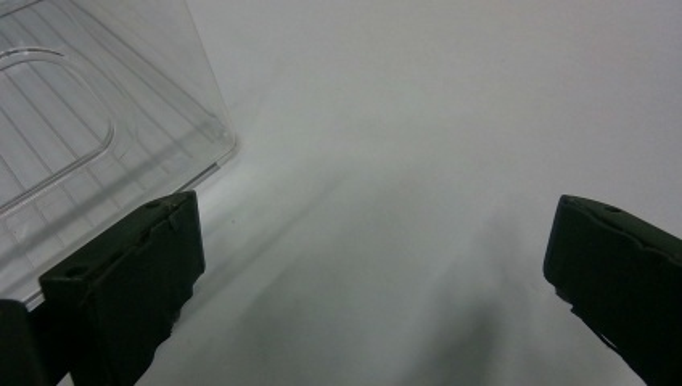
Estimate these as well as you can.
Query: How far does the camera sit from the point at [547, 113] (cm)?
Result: 15.7
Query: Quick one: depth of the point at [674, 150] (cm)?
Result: 14.7
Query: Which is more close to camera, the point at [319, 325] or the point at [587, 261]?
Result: point at [587, 261]
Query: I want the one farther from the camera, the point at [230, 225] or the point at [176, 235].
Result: point at [230, 225]
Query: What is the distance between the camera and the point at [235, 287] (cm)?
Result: 11.7
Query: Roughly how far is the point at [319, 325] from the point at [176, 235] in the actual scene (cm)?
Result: 5.6
